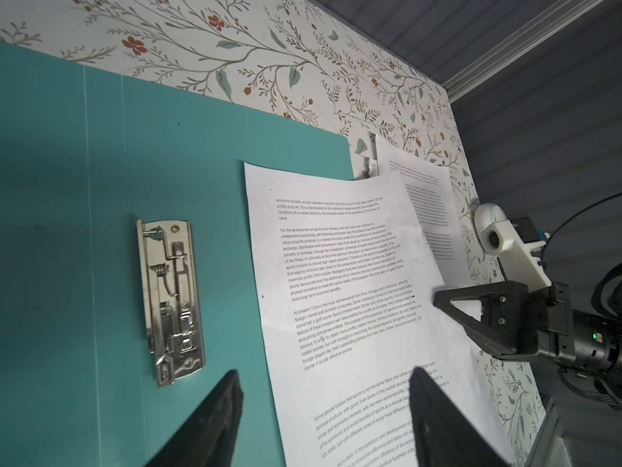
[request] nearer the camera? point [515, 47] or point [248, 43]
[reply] point [248, 43]
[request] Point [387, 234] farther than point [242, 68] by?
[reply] about 2.8 inches
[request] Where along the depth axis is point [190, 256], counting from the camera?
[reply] about 7.7 inches
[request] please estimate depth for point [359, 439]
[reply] about 9.6 inches
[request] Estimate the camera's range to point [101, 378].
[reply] about 6.1 inches
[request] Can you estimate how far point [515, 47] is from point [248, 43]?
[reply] about 24.9 inches
